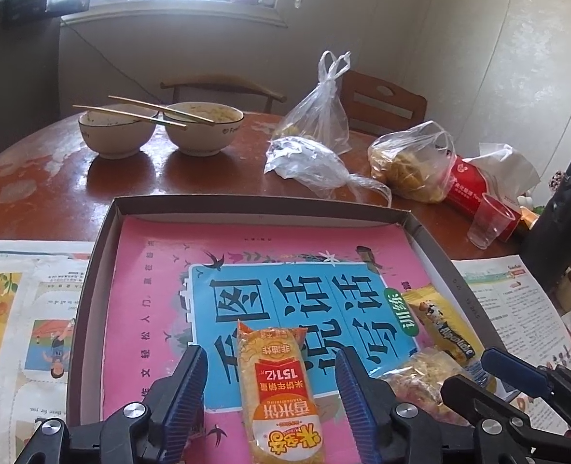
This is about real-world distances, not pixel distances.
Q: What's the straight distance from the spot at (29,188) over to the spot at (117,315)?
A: 0.259 m.
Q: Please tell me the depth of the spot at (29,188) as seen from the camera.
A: 0.267 m.
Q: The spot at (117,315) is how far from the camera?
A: 0.166 m.
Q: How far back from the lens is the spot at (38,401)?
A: 0.110 m.
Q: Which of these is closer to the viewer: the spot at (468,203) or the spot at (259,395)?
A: The spot at (259,395).
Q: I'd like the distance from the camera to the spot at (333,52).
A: 1.141 m.
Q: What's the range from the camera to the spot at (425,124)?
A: 0.446 m.
